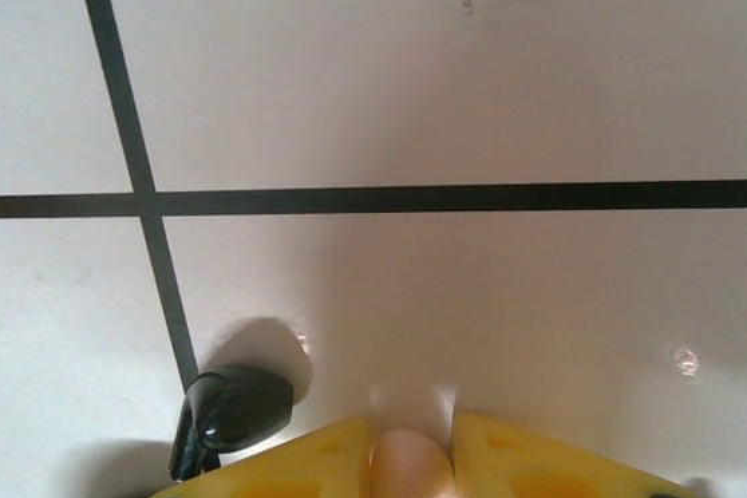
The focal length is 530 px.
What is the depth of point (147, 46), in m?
0.074
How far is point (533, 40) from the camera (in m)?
0.067
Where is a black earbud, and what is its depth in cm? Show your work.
Location: (236, 406)
Endpoints: (200, 374), (240, 448)
Size in the image = √((240 − 200)² + (448 − 374)²) = 84 px
Real size ≈ 1.4 cm
Depth = focal length × real size ÷ size in the image = 530 × 1.4 ÷ 84 = 8.8 cm
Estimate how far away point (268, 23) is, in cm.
7.1
